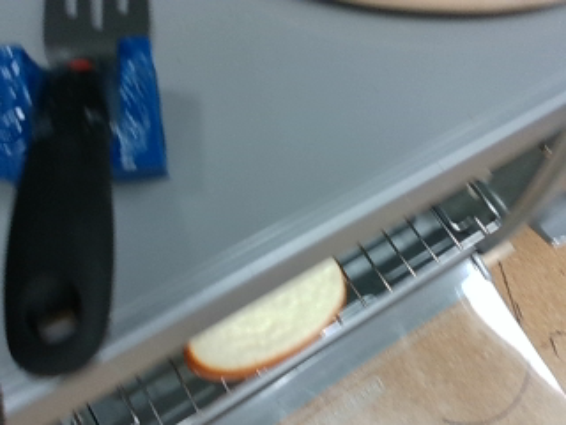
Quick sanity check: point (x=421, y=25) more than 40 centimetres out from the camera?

No

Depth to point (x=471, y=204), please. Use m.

Its depth is about 0.353 metres.

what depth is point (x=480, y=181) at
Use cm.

Point (x=480, y=181) sits about 34.8 centimetres away.

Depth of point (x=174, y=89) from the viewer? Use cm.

About 21.8 centimetres from the camera.

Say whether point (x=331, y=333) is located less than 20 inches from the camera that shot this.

Yes

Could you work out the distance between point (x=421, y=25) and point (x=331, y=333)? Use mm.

Around 198 millimetres.

